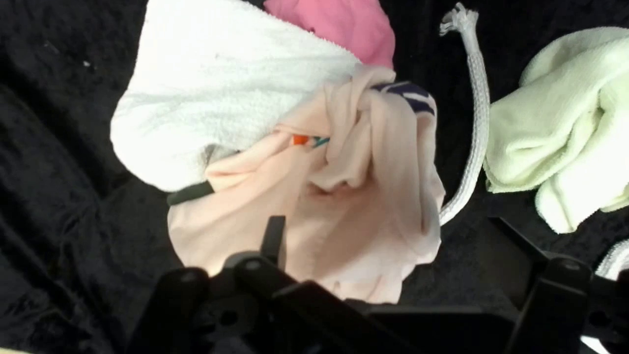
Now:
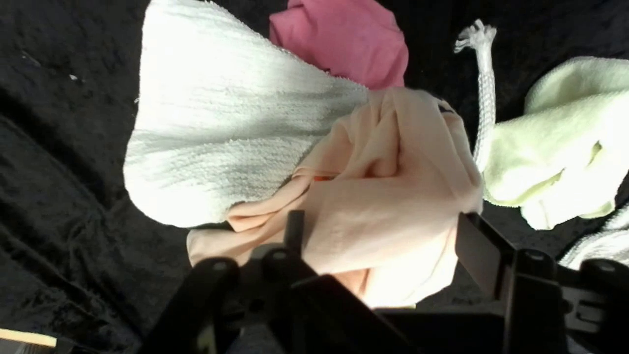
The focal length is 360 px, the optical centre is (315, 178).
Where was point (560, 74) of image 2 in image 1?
[549, 51]
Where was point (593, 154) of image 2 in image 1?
[597, 120]
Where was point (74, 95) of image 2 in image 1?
[85, 81]
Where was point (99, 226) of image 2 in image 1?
[93, 220]
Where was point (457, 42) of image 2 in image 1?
[441, 25]
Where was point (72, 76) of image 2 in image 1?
[86, 63]
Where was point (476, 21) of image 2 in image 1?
[457, 4]
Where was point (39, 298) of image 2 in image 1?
[22, 305]
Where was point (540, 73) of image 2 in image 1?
[530, 56]
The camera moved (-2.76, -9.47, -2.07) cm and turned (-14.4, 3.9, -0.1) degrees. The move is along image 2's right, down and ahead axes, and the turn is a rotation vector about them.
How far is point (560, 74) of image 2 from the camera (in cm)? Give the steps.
In image 1: (549, 51)
Lens distortion: small
Corrected for the turn = (549, 51) rotated by (14.4, -3.9, 0.1) degrees = (543, -54)
Shift in y = -54 − 74 = -128 px
Pixels from centre = -54 − 178 = -232 px
Depth = (focal length × move down − pixels from centre × move ahead) / shift = (360 × (-9.47) − (-232) × (-2.07)) / (-128) = (-3409.2 − 480.24) / (-128) = -3889.44 / (-128) = 30.4 cm
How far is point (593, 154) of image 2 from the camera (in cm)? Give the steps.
In image 1: (597, 120)
Lens distortion: small
Corrected for the turn = (597, 120) rotated by (14.4, -3.9, 0.1) degrees = (578, 27)
Shift in y = 27 − 154 = -127 px
Pixels from centre = 27 − 178 = -151 px
Depth = (focal length × move down − pixels from centre × move ahead) / shift = (360 × (-9.47) − (-151) × (-2.07)) / (-127) = (-3409.2 − 312.57) / (-127) = -3721.77 / (-127) = 29.3 cm
